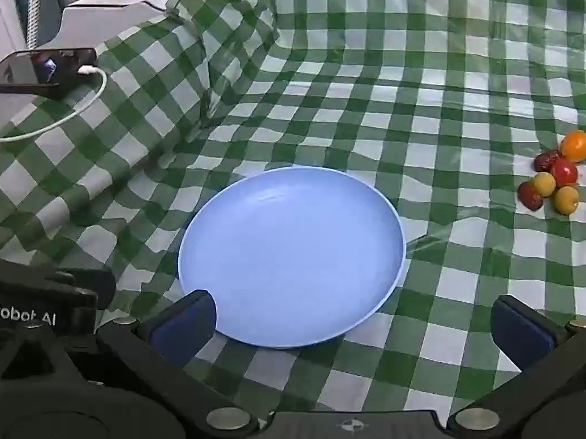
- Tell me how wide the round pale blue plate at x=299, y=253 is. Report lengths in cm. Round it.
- That'd be about 19cm.
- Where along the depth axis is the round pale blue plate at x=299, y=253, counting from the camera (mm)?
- I'd say 372mm.
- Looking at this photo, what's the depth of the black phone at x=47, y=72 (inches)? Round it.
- The black phone at x=47, y=72 sits about 13in away.
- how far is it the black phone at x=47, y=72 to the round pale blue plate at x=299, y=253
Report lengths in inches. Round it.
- That's roughly 13in.
